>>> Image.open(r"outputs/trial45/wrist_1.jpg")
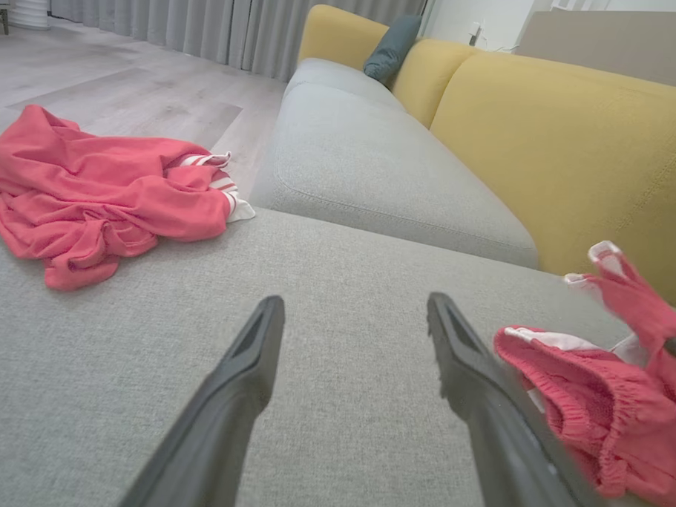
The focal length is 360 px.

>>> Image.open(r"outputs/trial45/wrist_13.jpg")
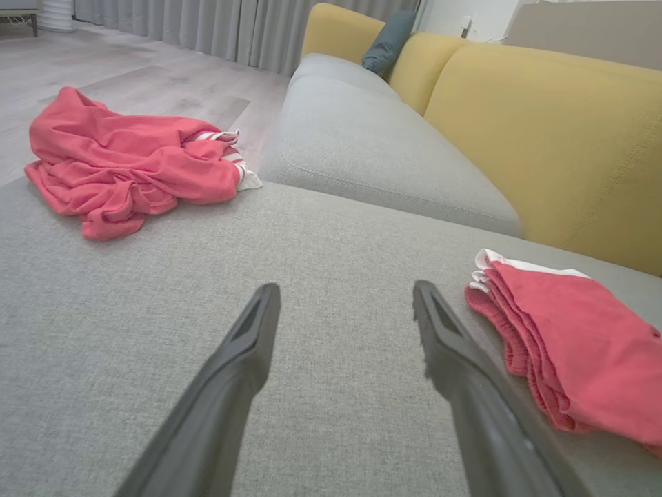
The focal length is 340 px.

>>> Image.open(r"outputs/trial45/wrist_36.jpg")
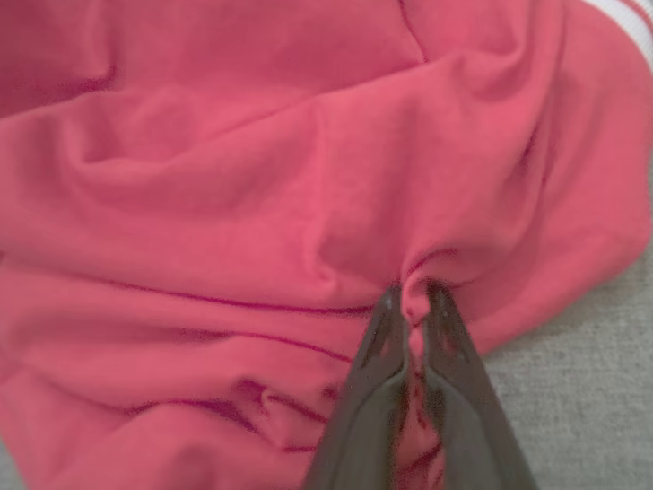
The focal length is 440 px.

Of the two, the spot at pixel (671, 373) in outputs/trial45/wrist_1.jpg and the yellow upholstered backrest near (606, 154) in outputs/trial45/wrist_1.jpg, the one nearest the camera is the spot at pixel (671, 373) in outputs/trial45/wrist_1.jpg.
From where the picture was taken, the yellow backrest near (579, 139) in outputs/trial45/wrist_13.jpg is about 669 millimeters away.
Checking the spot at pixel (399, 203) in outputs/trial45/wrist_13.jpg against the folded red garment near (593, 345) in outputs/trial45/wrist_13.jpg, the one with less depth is the folded red garment near (593, 345) in outputs/trial45/wrist_13.jpg.
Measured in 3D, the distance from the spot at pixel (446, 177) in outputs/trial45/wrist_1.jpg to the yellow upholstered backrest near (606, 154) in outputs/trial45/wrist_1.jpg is 301 millimeters.
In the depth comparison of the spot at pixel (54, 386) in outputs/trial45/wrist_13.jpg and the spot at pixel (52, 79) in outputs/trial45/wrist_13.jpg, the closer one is the spot at pixel (54, 386) in outputs/trial45/wrist_13.jpg.
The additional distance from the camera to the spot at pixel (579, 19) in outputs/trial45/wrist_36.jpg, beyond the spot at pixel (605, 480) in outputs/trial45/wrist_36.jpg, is 24 millimeters.
